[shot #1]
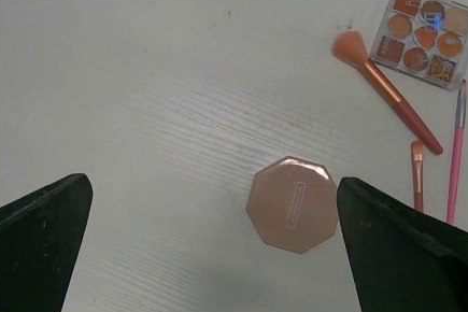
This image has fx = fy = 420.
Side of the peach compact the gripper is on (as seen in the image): left
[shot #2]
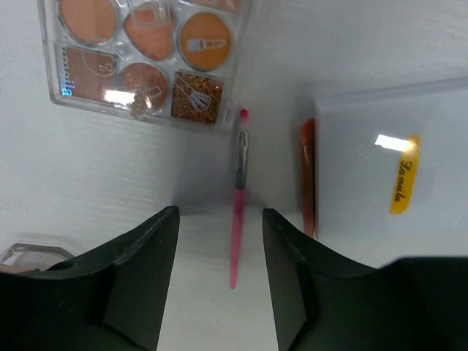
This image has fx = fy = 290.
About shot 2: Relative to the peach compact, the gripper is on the right.
